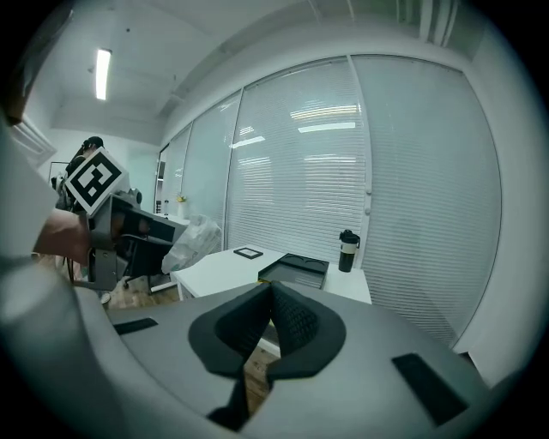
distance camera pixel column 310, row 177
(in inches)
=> Looks like 30 in.
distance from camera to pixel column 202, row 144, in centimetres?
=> Pixel column 202, row 144 sits about 136 cm away.
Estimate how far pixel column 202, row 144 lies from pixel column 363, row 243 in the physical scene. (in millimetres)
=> Best guess: 1876 mm.
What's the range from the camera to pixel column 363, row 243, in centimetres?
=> That's 61 cm.
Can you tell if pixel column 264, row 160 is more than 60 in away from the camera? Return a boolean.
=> False
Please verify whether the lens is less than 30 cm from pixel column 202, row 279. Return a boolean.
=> False
